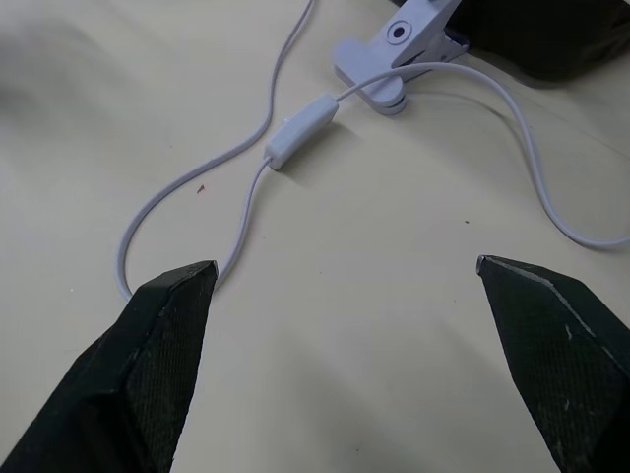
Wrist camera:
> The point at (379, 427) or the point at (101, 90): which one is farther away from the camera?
the point at (101, 90)
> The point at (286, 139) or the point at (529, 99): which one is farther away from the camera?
the point at (529, 99)
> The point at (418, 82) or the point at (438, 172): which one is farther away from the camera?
the point at (418, 82)
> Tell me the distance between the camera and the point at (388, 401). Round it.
16 cm
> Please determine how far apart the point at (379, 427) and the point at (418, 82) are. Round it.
24 cm
